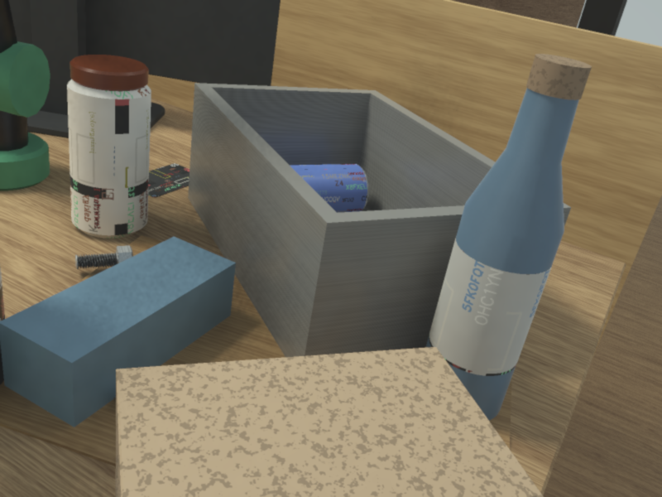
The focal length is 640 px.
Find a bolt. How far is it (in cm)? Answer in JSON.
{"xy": [104, 258], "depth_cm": 51.1}
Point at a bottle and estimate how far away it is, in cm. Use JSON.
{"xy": [509, 238], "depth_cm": 36.4}
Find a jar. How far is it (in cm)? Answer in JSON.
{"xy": [108, 144], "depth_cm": 52.5}
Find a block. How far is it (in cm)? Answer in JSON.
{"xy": [113, 326], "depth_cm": 38.1}
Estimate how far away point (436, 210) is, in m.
0.42
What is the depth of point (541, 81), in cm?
34.2
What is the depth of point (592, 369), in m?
1.92
